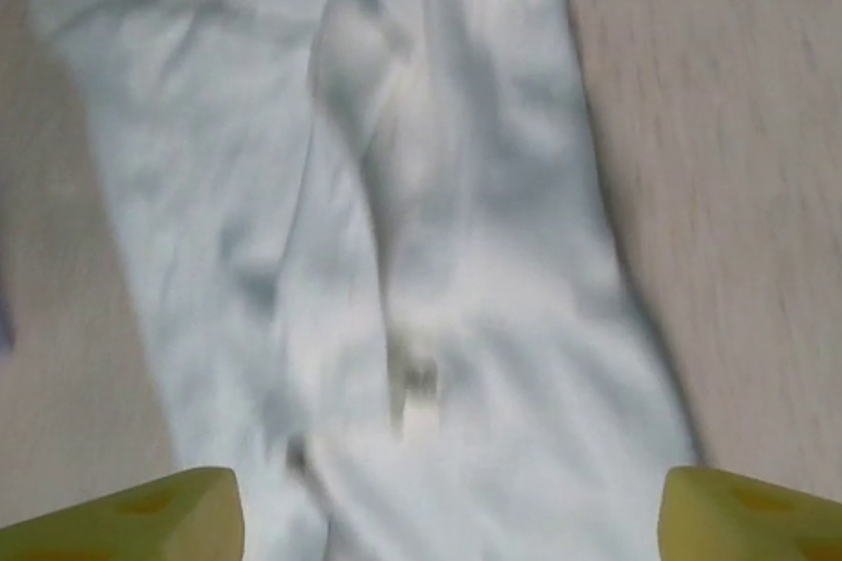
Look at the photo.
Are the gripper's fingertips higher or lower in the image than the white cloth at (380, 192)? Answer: In the image, the gripper's fingertips appear lower than the white cloth at (380, 192).
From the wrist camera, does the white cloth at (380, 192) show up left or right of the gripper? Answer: Pretty sure it's left.
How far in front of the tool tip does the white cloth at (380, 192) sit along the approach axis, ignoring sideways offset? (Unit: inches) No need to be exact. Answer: Something like 8 in.
